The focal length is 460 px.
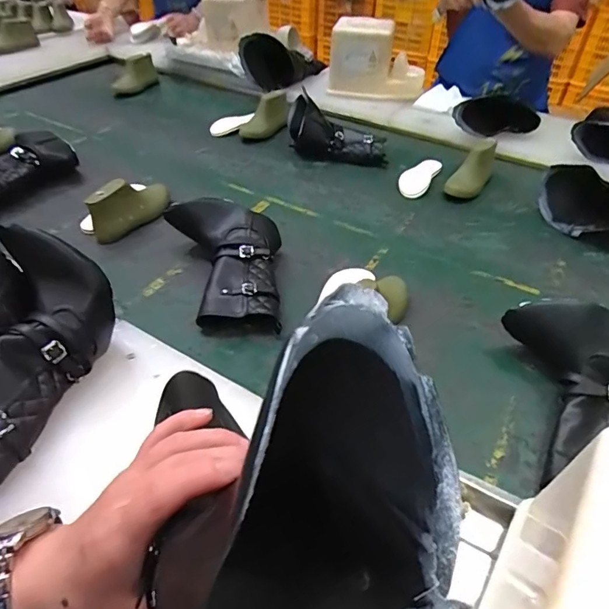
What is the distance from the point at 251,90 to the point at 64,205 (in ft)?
2.312

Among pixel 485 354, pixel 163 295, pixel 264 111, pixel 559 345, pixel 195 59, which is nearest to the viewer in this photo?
pixel 559 345

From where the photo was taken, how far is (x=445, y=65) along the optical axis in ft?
4.611

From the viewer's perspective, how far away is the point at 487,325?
2.186 feet

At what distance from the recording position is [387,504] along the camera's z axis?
19.6 cm

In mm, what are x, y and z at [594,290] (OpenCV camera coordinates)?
(465, -22, 736)

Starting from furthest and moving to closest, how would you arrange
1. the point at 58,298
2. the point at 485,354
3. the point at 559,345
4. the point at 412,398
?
the point at 485,354 > the point at 559,345 > the point at 58,298 > the point at 412,398

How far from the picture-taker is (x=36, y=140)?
0.905 meters

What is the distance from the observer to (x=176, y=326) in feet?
2.132

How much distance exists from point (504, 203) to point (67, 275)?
815mm

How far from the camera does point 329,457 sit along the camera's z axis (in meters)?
0.212

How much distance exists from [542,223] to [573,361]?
1.427ft

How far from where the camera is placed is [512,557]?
374 millimetres

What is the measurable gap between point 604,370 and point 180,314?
0.543m

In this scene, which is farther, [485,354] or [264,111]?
[264,111]

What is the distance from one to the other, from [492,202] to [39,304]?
32.84 inches

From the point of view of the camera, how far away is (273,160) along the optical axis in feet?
3.455

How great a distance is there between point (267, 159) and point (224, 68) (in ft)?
1.577

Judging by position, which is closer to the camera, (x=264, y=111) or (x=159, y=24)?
(x=264, y=111)

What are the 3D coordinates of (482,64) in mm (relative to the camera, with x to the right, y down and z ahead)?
(502, -677, 1291)

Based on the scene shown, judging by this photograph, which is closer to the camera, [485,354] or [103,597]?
[103,597]

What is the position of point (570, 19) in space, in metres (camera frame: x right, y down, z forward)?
(0.644, -0.691, 1.111)

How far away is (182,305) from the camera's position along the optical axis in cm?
68.1
